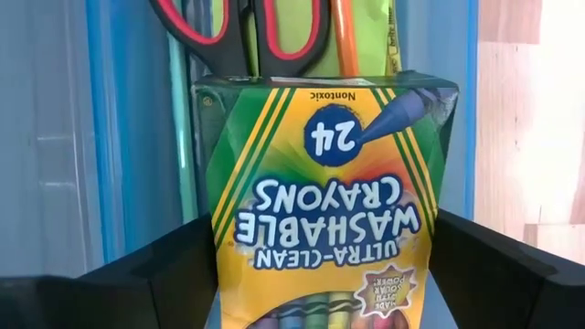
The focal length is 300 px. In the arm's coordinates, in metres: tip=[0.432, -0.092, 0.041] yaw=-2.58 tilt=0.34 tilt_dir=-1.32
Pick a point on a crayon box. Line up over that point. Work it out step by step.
Crayon box: at (322, 153)
Going straight down, the gripper lands at: (322, 219)
Offset right in the image ~ -0.006 m
Offset up in the image ~ 0.024 m
Image right, in the arm's axes = (cos(yaw), sin(yaw)) = (cos(-2.58), sin(-2.58)) = (-0.846, -0.533)
Image up, in the arm's axes = (-sin(yaw), cos(yaw)) = (0.533, -0.846)
Move = offset right * image right + offset up * image up = -0.006 * (-0.846, -0.533) + 0.024 * (0.533, -0.846) = (0.018, -0.017) m
Target = tip + move = (0.432, -0.092) + (0.018, -0.017) = (0.450, -0.109) m
Distance to move = sqrt(0.018**2 + (-0.017)**2) = 0.025 m
Lined up to begin with (within 0.02 m)? 0.025 >= 0.02, so no
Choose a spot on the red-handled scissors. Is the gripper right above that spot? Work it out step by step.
Red-handled scissors: at (222, 51)
Going straight down, the gripper lands at: (322, 219)
Offset right in the image ~ -0.039 m
Offset up in the image ~ 0.068 m
Image right, in the arm's axes = (cos(yaw), sin(yaw)) = (cos(-2.58), sin(-2.58)) = (-0.846, -0.533)
Image up, in the arm's axes = (-sin(yaw), cos(yaw)) = (0.533, -0.846)
Move = offset right * image right + offset up * image up = -0.039 * (-0.846, -0.533) + 0.068 * (0.533, -0.846) = (0.069, -0.037) m
Target = tip + move = (0.432, -0.092) + (0.069, -0.037) = (0.501, -0.129) m
Distance to move = sqrt(0.069**2 + (-0.037)**2) = 0.078 m
Lined up (within 0.02 m)? 0.078 >= 0.02, so no
